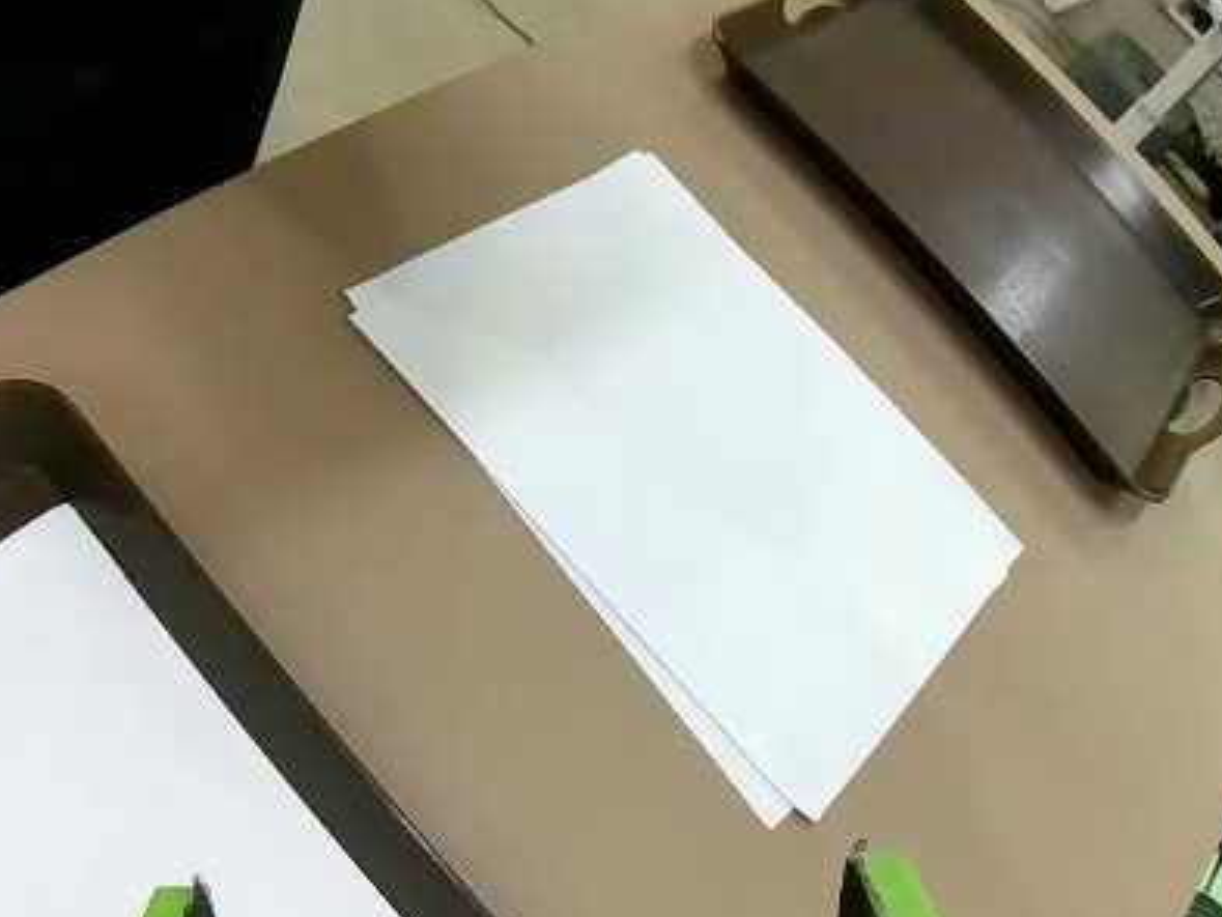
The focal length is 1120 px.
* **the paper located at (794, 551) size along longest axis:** 12 inches
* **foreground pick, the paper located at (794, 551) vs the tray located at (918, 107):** The paper
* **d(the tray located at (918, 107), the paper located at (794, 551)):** 15 inches
